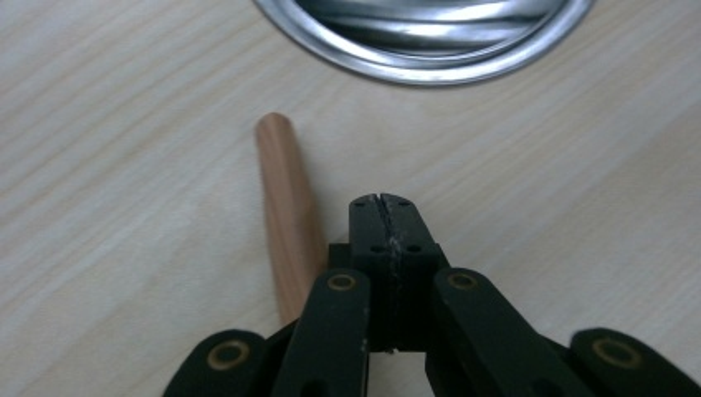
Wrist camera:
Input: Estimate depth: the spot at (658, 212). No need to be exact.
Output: Somewhere near 128 mm.
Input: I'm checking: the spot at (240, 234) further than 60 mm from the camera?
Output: yes
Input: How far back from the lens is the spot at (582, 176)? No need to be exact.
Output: Roughly 129 mm.
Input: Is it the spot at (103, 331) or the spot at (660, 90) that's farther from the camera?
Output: I think the spot at (660, 90).
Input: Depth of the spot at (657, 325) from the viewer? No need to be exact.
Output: Roughly 122 mm.
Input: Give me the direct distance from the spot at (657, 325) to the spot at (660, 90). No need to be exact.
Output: About 86 mm.
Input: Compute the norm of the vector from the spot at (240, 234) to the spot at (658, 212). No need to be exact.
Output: Looks like 148 mm.
